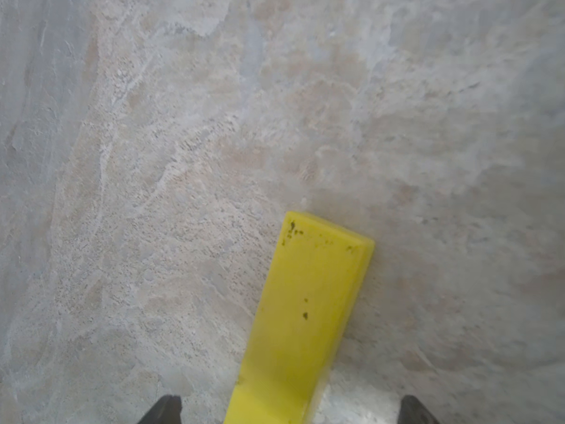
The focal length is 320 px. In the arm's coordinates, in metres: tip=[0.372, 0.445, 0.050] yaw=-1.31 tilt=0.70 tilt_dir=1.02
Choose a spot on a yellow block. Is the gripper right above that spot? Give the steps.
Yellow block: pixel (302, 320)
Where the gripper would land: (306, 391)
Error right in the picture ≈ -0.002 m
Error up in the picture ≈ 0.021 m
Picture right, in the arm's axes = (cos(yaw), sin(yaw)) = (cos(-1.31), sin(-1.31)) = (0.258, -0.966)
Picture up, in the arm's axes = (-sin(yaw), cos(yaw)) = (0.966, 0.258)
Move = error right × picture right + error up × picture up = -0.002 × (0.258, -0.966) + 0.021 × (0.966, 0.258) = (0.020, 0.007) m
New position = tip + move = (0.372, 0.445) + (0.020, 0.007) = (0.392, 0.452) m
Length of the move = √(0.020² + 0.007²) = 0.021 m
Lined up (within 0.02 m)? 0.021 ≥ 0.02, so no
